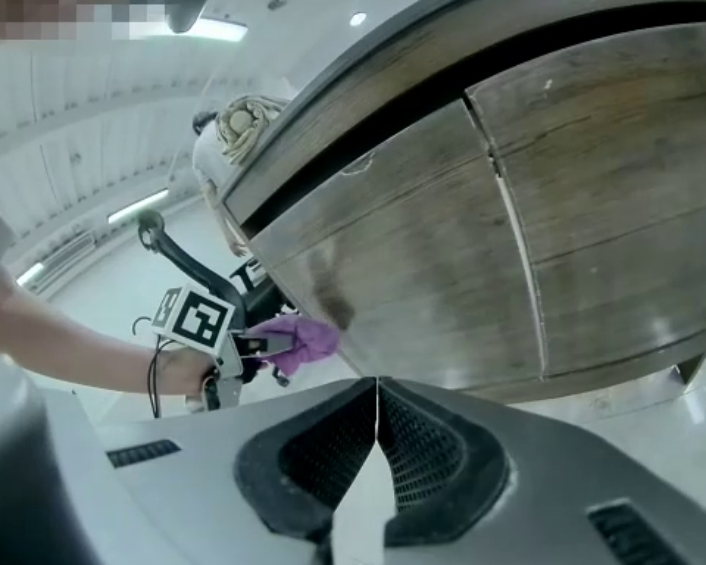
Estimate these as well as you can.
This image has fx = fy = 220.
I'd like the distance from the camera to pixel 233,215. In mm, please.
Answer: ~353 millimeters.
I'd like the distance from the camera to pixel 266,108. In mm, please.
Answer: ~235 millimeters.
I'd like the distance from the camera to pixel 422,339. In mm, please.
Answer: ~350 millimeters.
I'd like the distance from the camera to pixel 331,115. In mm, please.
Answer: ~199 millimeters.
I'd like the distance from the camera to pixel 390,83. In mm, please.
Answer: ~159 millimeters.
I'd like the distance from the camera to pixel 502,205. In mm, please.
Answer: ~188 millimeters.
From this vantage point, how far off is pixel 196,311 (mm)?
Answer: ~226 millimeters.
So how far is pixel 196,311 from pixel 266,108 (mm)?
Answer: ~264 millimeters.
